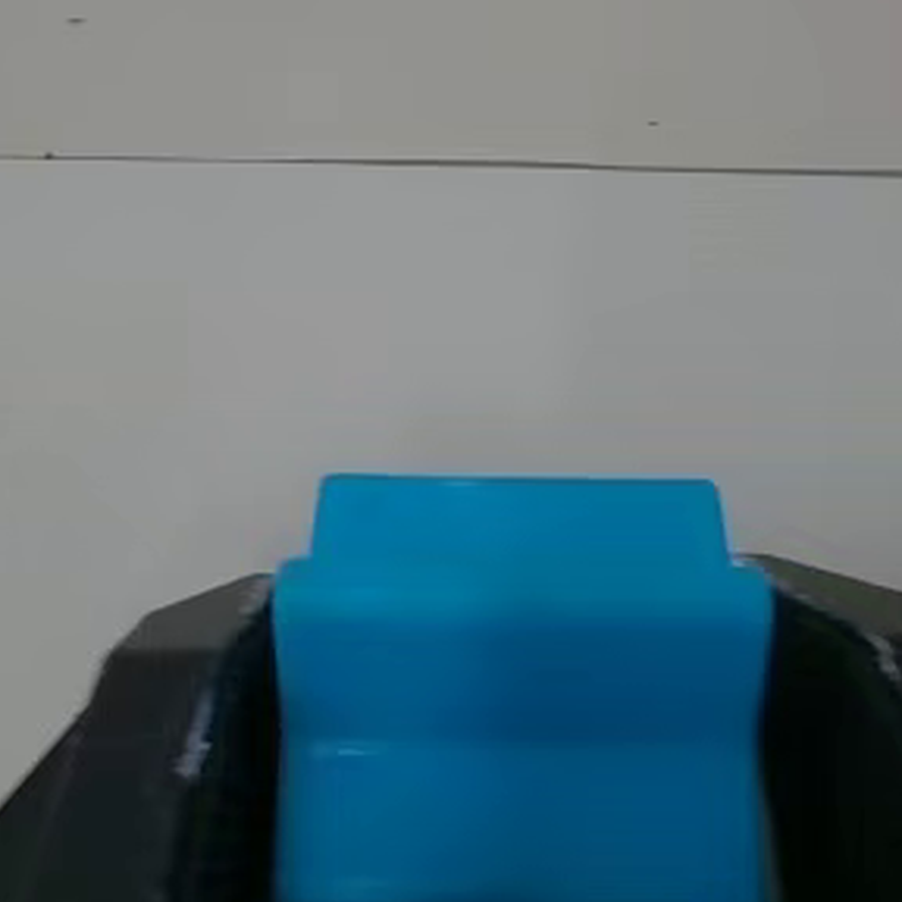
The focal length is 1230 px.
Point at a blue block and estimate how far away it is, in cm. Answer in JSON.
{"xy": [518, 703], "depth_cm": 8.1}
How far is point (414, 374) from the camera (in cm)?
12.7
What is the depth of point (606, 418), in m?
0.121
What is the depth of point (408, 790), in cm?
8.1
